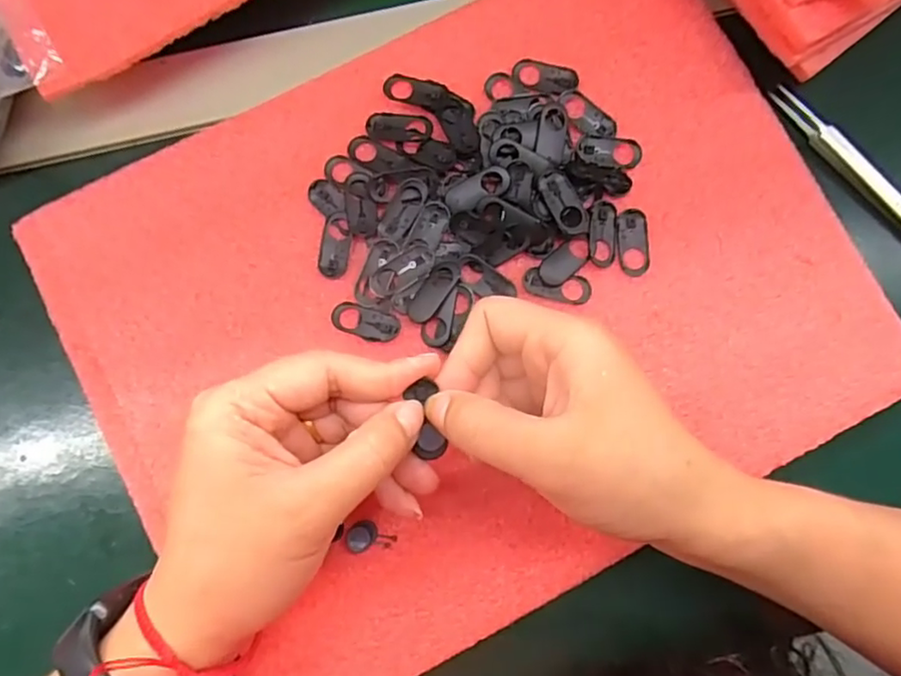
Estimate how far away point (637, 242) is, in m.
0.29
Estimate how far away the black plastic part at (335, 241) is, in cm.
28.5
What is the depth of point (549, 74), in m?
0.29
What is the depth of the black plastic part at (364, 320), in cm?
28.1
